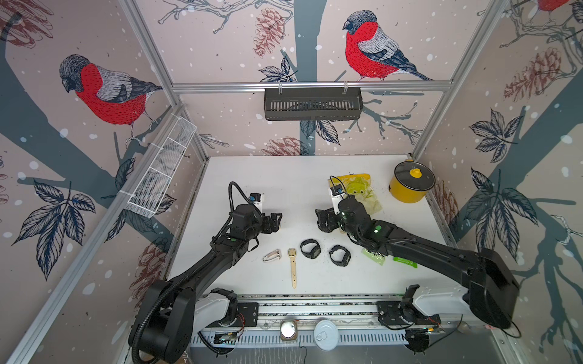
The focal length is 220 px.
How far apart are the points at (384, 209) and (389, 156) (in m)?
0.362
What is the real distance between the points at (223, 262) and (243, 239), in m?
0.105
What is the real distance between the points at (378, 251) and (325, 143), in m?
0.737
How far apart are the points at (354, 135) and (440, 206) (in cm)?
54.4
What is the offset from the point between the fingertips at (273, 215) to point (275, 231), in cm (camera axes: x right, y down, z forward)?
1.9, 4.2, -9.0
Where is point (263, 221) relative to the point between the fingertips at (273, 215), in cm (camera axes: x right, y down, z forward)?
-2.4, 0.3, -10.1
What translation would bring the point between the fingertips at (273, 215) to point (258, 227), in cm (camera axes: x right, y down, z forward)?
-3.4, 2.1, -12.6
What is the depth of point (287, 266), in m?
0.873
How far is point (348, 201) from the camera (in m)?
0.633
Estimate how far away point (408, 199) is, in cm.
104.6
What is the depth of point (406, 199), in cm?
104.9
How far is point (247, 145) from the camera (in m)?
1.223
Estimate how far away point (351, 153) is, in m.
1.272
